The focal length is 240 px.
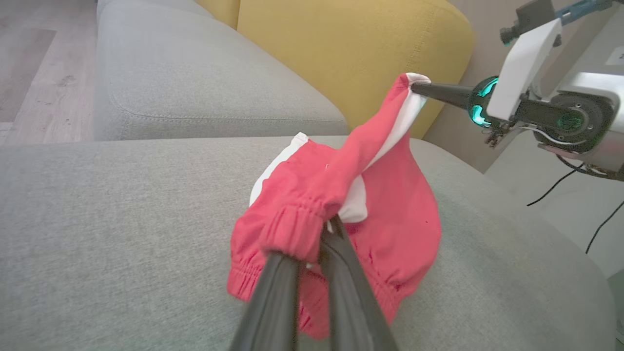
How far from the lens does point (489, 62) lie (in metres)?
0.682

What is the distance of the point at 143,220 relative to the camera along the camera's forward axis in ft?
0.595

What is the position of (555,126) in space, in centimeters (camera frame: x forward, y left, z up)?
(20.5, -22.0, 5.4)

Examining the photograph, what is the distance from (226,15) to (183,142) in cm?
139.3

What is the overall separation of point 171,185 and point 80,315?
120 mm

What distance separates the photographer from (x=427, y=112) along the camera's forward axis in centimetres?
73.6

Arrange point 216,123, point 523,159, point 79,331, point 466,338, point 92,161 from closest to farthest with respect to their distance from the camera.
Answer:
point 79,331 < point 466,338 < point 92,161 < point 216,123 < point 523,159

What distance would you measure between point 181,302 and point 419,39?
0.686 metres

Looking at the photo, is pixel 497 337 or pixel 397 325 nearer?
pixel 397 325

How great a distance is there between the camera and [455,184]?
1.432 ft

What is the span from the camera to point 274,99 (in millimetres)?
543

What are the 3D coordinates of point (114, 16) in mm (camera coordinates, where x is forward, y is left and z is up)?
(732, 643, 552)

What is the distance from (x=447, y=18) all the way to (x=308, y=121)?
42.2cm

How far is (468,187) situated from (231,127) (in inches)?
18.37

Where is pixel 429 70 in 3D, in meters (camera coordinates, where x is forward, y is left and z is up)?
(0.607, -0.302, 0.298)

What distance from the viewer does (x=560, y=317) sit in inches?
10.04

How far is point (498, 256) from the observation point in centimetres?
29.6

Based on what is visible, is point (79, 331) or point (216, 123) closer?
point (79, 331)

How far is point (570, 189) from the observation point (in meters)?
0.776

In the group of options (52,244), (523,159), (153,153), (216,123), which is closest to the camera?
(52,244)

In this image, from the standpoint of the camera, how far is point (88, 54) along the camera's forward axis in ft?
4.005

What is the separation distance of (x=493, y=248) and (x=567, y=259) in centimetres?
18.2

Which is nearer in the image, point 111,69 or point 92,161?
point 92,161
